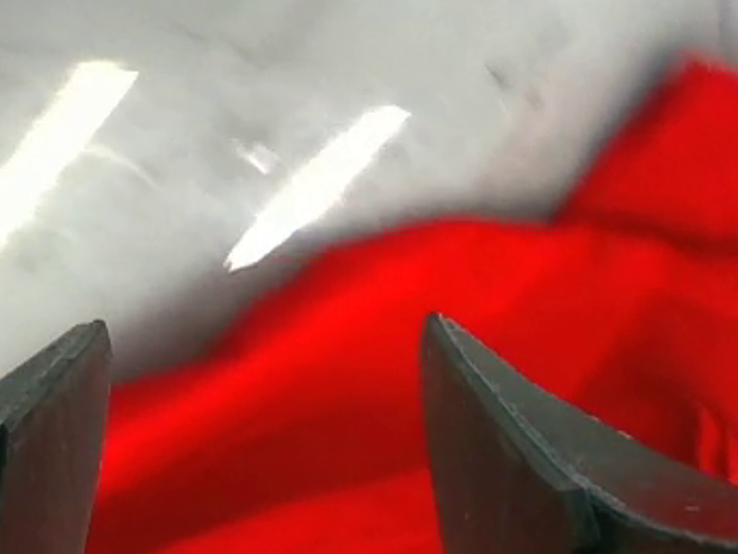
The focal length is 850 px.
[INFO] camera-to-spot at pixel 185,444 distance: 0.227 m.
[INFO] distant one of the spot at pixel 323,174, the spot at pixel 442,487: The spot at pixel 323,174.
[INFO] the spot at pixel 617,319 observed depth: 0.270 m.
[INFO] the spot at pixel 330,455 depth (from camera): 0.239 m.
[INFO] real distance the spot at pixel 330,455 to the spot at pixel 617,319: 0.099 m.
